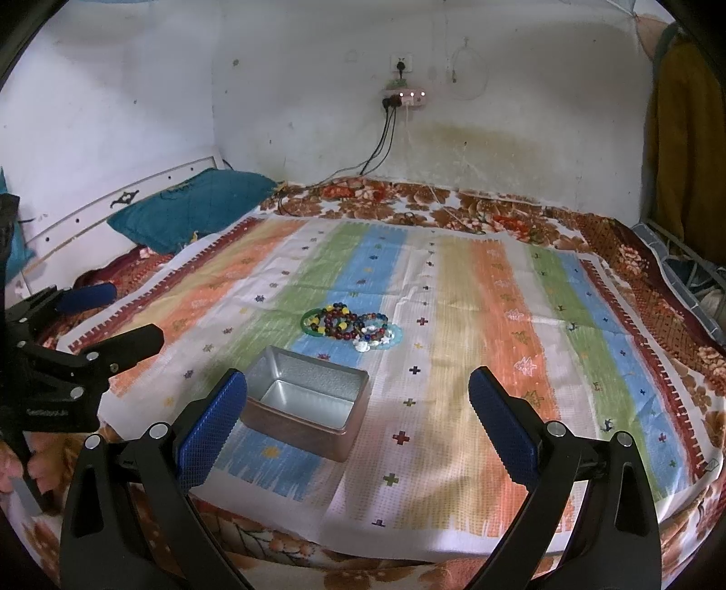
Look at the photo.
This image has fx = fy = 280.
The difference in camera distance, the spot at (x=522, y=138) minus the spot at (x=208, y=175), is -220mm.
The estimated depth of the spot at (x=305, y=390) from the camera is 358mm.
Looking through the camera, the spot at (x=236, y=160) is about 1195mm away.
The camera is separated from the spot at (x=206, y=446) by 71mm.
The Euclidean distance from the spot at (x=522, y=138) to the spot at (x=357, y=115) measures 662mm.
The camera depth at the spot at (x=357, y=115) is 957mm.
